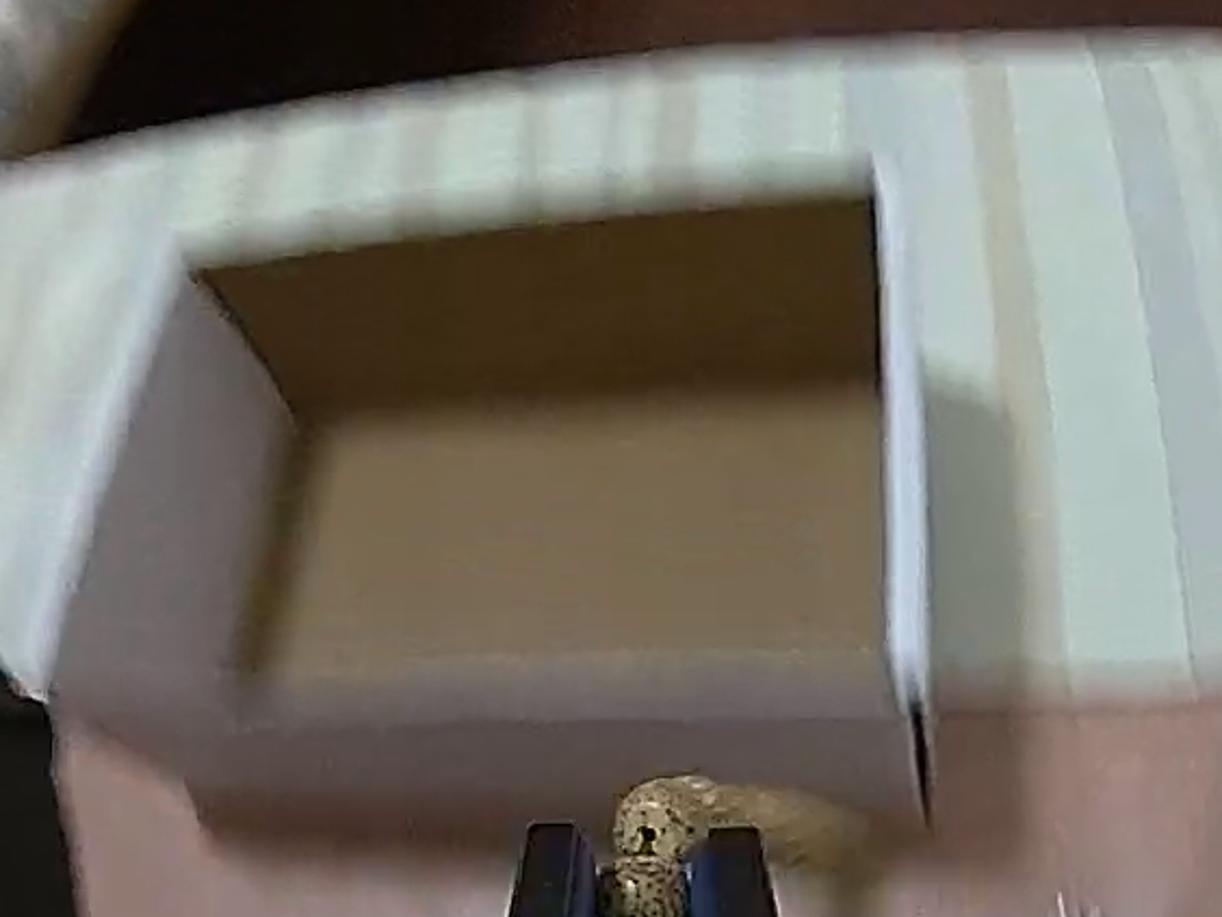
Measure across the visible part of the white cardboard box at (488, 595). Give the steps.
Actual size: about 14.0 cm
Endpoints: (484, 231), (492, 819)
Size in the image = sqrt((492 - 484)^2 + (819 - 231)^2) = 588 px
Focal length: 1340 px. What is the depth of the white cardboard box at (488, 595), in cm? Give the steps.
Depth = focal length * actual size / size in the image = 1340 * 14.0 / 588 = 31.9 cm
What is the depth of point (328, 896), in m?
0.295
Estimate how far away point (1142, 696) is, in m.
0.274
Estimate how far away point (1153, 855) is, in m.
0.256
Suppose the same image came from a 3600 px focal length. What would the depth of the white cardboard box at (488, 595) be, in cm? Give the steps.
Depth = focal length * actual size / size in the image = 3600 * 14.0 / 588 = 85.7 cm
